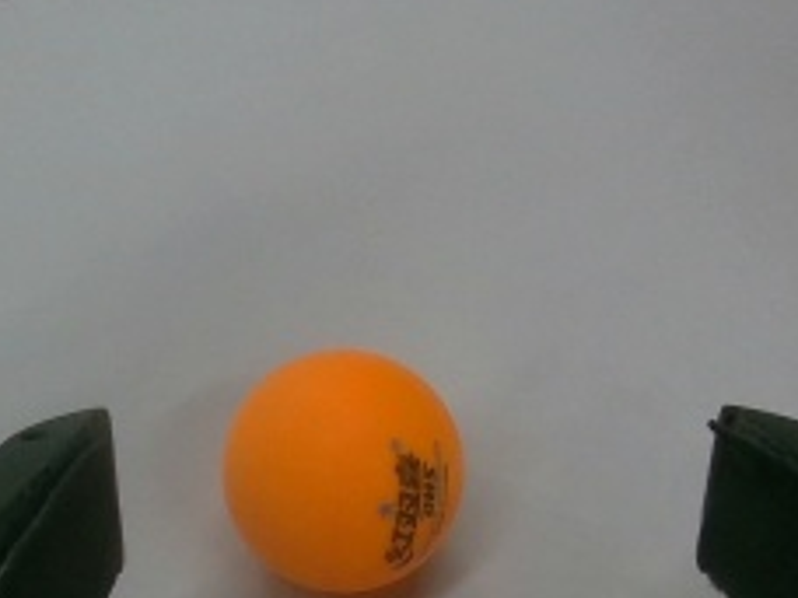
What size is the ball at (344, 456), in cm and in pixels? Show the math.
True size ≈ 3.9 cm
Edge pixels: (344, 347), (344, 596)
Size in the image = 596 - 347 = 249 px
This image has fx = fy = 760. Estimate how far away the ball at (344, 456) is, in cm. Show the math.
Depth = focal length · true size / size in the image = 760 · 3.9 / 249 = 11.9 cm
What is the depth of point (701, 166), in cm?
21.0
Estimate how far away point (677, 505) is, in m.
0.154
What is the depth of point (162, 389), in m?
0.157
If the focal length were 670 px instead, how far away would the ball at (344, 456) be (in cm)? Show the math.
Depth = focal length · true size / size in the image = 670 · 3.9 / 249 = 10.5 cm
